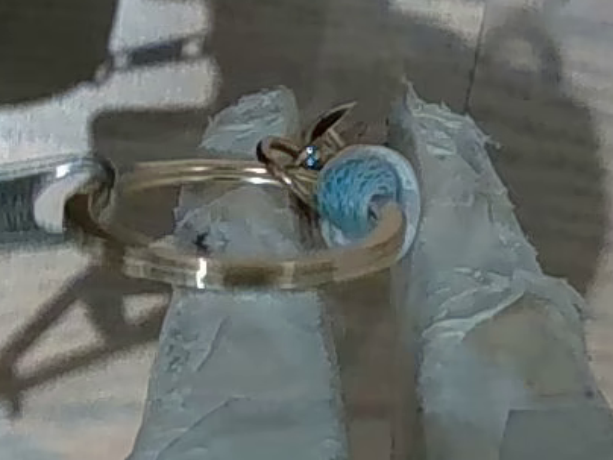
Along the viewing direction, how far away is point (75, 357)? Round it.
28 centimetres
How far do you reckon point (52, 46) is from point (279, 371)? Round it.
19 centimetres
Is point (49, 427) less than 40 centimetres out from the lens? Write 1 for yes and 0 for no.
1
i need the depth for point (52, 46)
Round it.
25 centimetres
How far back from the lens is point (279, 371)? Round it.
9 centimetres
How far back from the lens is point (550, 15)? Round it.
28 centimetres
